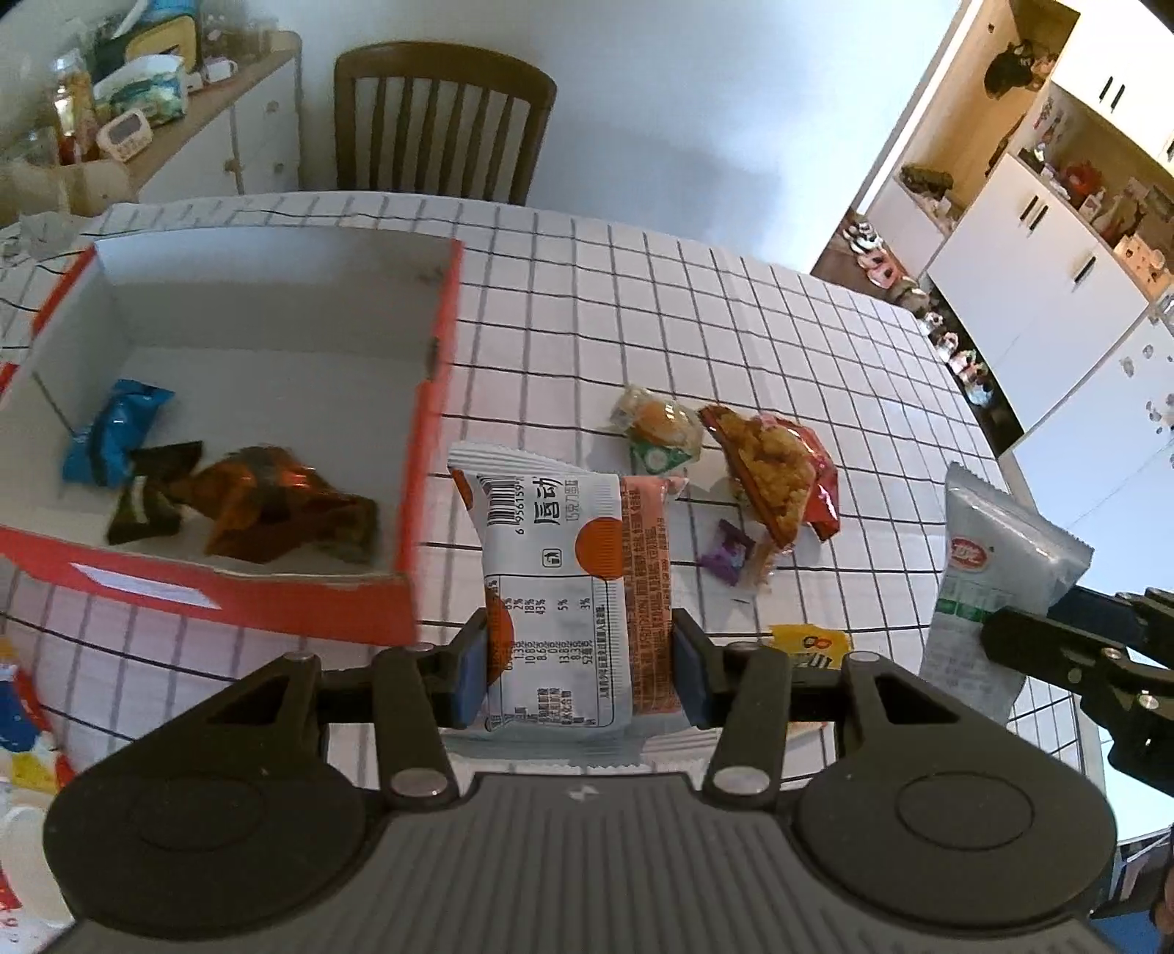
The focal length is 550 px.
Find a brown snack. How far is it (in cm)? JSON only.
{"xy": [772, 465], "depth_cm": 31.6}
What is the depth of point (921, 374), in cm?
52.1
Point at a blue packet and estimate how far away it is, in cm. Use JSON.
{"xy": [111, 425], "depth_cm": 24.2}
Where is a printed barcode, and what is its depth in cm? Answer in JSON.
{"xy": [503, 494], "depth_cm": 13.9}
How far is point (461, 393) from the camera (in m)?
0.355
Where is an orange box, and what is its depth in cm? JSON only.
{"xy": [312, 343], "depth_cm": 33.2}
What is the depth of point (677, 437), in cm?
33.7
